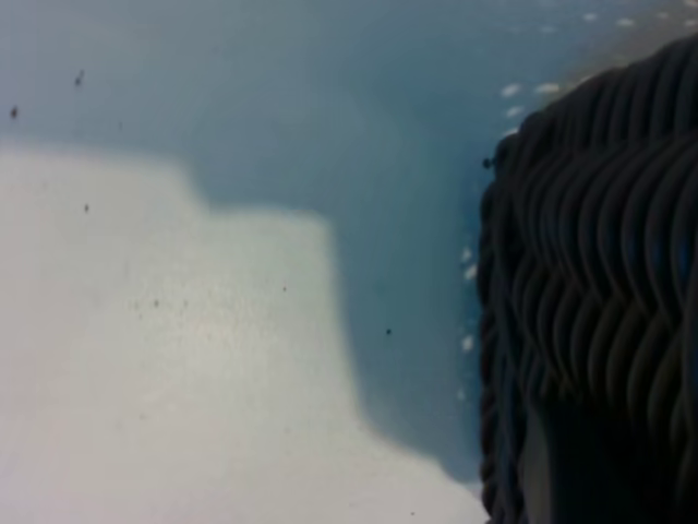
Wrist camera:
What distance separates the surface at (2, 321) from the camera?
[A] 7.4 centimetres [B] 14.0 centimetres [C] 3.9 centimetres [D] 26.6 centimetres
[B]
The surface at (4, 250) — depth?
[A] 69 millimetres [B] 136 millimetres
[B]
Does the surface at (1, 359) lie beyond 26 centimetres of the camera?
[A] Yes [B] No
[B]
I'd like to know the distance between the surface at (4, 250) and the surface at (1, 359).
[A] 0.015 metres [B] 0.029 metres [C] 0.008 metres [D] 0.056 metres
[B]
